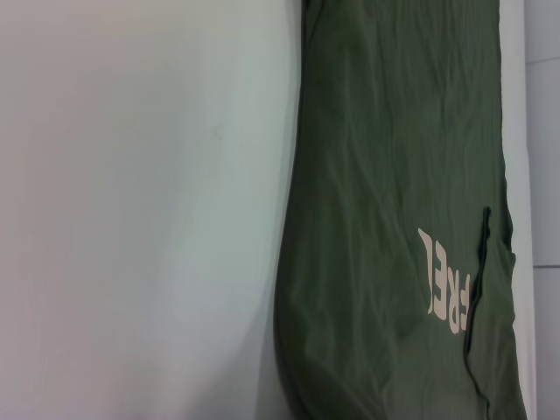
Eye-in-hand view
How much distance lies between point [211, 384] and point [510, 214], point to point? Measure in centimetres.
61.9
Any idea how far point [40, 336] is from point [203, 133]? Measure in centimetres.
7.5
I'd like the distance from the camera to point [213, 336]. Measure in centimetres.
15.7
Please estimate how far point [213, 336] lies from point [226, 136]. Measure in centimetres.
6.2
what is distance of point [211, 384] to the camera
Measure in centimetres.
15.6
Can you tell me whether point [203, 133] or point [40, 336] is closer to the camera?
point [40, 336]
